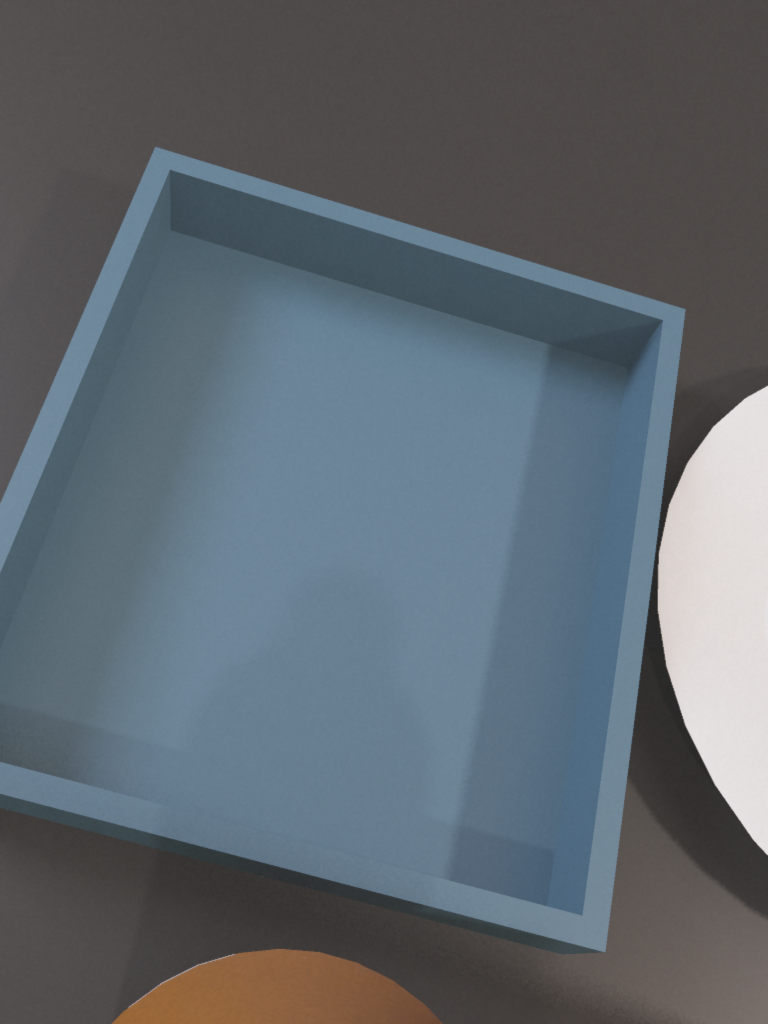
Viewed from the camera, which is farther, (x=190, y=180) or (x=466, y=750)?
(x=190, y=180)

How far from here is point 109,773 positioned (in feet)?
0.886

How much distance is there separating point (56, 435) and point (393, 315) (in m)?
0.120

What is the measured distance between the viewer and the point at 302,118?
373mm

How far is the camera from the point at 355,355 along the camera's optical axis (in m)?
0.334

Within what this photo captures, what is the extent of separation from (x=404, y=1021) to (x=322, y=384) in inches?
8.70

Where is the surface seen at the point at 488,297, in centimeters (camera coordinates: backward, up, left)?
(-33.4, 6.8, -3.3)

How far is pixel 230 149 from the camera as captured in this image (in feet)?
1.186

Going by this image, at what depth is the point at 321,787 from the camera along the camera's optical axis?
0.278m

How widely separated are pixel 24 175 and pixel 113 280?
0.077 meters

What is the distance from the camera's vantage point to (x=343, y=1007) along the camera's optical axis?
0.130 metres

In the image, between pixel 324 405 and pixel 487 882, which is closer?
pixel 487 882

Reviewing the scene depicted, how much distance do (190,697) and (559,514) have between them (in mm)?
124

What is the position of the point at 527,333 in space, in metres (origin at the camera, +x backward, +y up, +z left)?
(-0.346, 0.059, -0.047)

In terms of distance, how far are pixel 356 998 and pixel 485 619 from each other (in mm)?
178

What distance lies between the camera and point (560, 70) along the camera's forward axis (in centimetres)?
40.5

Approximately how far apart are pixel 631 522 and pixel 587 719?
0.057 metres

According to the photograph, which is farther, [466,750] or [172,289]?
[172,289]

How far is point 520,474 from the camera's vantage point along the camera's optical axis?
1.072 feet

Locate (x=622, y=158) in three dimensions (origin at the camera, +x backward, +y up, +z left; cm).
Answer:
(-39.2, 13.3, -8.9)

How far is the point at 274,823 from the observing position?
0.272 m
